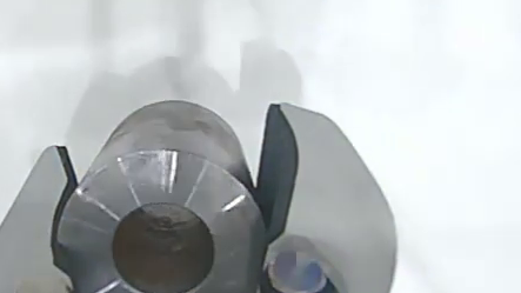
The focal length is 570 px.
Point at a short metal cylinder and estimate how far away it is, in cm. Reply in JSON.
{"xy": [162, 228], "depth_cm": 9.6}
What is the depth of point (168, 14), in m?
0.167
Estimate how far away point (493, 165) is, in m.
0.164
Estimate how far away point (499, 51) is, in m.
0.157
